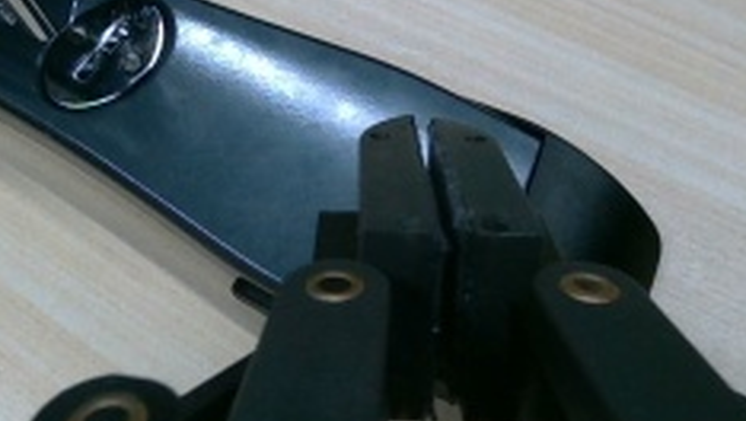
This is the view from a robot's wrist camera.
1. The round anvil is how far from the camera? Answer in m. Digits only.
0.132
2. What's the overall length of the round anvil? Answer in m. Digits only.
0.027
